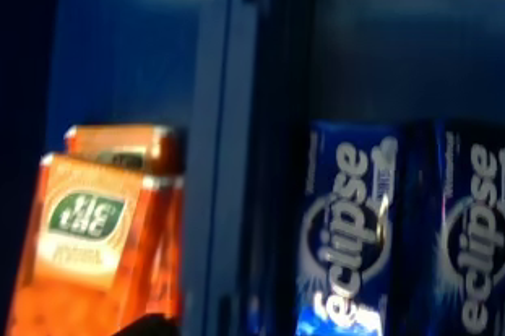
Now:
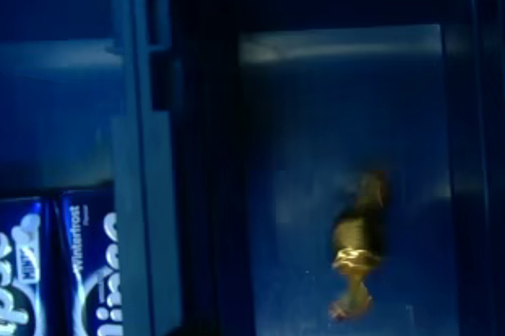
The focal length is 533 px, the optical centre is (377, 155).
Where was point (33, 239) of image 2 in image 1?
[390, 162]
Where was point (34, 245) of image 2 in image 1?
[391, 169]
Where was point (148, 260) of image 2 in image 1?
out of view
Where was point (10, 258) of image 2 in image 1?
[367, 178]
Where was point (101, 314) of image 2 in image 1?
[462, 241]
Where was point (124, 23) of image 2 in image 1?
out of view
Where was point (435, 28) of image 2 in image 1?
out of view
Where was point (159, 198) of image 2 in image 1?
out of view
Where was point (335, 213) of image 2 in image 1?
out of view
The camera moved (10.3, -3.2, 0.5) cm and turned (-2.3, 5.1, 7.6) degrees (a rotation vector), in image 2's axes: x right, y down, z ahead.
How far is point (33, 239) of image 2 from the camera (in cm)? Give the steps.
Same point in image 1: (390, 162)
Lens distortion: small
Corrected for the turn = (390, 162) rotated by (2.3, -5.1, -7.6) degrees = (342, 142)
Parallax in x = 342 - 33 = 309 px
Pixels from centre = 342 - 377 = -35 px
Depth = (focal length * move right - pixels from centre * move ahead) / parallax = (533 * 10.3 - (-35) * 0.5) / 309 = (5489.9 - (-17.5)) / 309 = 5507.4 / 309 = 17.8 cm
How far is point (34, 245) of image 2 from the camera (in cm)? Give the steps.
Same point in image 1: (391, 169)
Lens distortion: small
Corrected for the turn = (391, 169) rotated by (2.3, -5.1, -7.6) degrees = (344, 149)
Parallax in x = 344 - 34 = 310 px
Pixels from centre = 344 - 377 = -33 px
Depth = (focal length * move right - pixels from centre * move ahead) / parallax = (533 * 10.3 - (-33) * 0.5) / 310 = (5489.9 - (-16.5)) / 310 = 5506.4 / 310 = 17.8 cm
